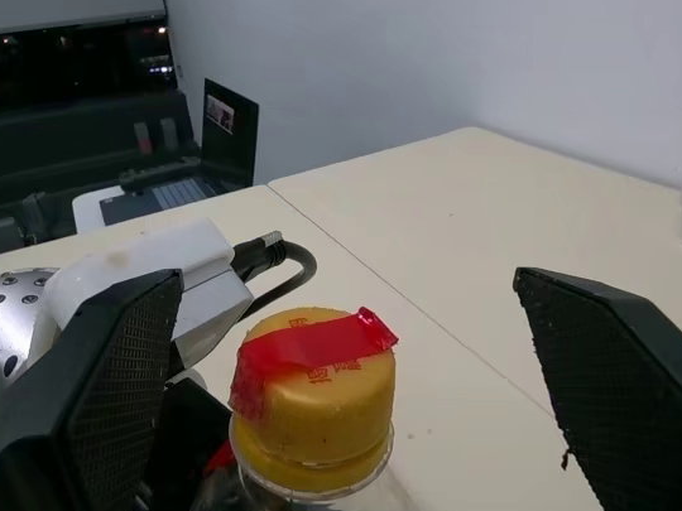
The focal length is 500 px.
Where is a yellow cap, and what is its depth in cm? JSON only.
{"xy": [321, 439], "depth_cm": 8.2}
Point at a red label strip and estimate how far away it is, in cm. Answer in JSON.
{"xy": [275, 353], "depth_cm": 8.8}
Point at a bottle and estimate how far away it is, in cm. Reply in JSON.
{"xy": [310, 476], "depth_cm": 8.5}
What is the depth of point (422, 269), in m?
0.470
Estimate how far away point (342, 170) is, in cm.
70.1
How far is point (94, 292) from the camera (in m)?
0.112
